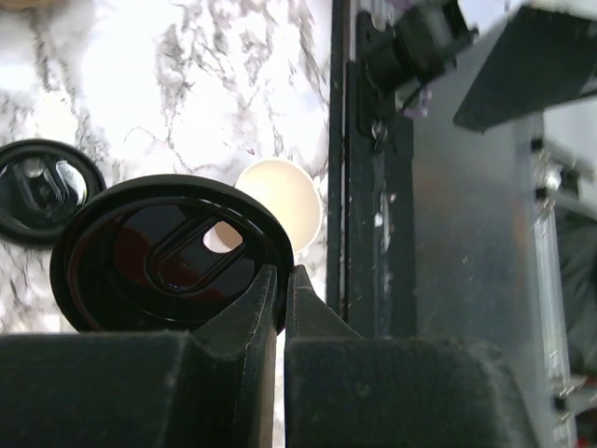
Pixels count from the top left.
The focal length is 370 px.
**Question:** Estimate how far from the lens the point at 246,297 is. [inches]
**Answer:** I'd estimate 4 inches.

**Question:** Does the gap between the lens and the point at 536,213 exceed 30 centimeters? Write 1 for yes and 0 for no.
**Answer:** 1

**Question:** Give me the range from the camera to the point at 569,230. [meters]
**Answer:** I'd say 0.84 meters.

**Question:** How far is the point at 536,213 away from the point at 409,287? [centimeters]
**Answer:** They're about 44 centimeters apart.

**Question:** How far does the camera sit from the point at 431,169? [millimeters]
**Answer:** The depth is 587 millimeters.

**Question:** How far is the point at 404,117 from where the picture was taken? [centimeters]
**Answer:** Its depth is about 57 centimeters.

